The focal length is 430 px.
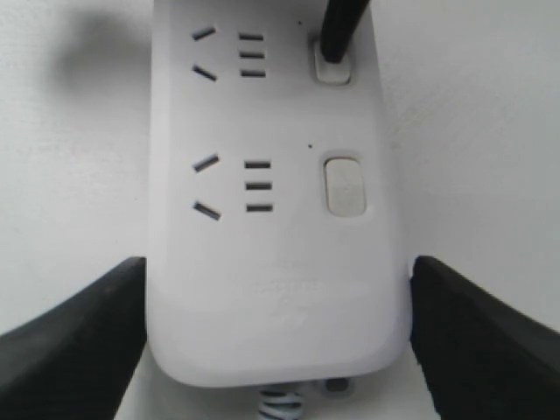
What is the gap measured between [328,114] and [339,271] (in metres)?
0.048

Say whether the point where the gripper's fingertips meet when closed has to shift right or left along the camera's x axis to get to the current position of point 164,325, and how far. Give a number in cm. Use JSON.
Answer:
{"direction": "left", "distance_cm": 3.0}

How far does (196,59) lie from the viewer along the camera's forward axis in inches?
5.19

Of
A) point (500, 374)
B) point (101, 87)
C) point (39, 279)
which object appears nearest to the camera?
point (500, 374)

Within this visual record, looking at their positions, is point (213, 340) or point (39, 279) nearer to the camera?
point (213, 340)

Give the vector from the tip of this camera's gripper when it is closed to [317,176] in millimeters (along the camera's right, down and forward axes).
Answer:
(10, -36, 5)

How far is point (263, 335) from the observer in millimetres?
108

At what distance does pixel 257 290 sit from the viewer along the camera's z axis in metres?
0.112

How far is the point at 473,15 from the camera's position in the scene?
185mm

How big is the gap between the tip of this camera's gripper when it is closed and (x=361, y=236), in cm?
2.9

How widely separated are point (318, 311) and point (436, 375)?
32mm

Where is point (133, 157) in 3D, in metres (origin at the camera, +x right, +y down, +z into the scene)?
(-0.049, -0.011, 0.146)

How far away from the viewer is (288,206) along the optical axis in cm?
12.1

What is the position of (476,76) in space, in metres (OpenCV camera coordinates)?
(0.080, -0.046, 0.176)

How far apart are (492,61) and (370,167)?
3.62 inches

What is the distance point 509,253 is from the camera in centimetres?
15.6

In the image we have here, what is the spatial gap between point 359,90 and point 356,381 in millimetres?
92

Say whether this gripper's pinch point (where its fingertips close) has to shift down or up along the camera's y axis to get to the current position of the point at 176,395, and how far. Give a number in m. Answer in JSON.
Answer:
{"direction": "down", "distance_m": 0.028}

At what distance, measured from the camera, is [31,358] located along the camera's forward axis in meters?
0.068

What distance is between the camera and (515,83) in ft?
0.585

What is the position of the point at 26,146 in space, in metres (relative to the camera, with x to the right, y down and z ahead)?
(-0.082, -0.014, 0.142)

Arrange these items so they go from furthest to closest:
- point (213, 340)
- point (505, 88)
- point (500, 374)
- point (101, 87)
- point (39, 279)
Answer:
1. point (505, 88)
2. point (101, 87)
3. point (39, 279)
4. point (213, 340)
5. point (500, 374)

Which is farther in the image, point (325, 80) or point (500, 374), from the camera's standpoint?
point (325, 80)

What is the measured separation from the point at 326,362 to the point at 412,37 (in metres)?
0.133

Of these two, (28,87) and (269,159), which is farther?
(28,87)

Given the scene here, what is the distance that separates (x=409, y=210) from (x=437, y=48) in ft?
0.233

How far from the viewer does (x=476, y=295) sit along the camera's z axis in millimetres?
95
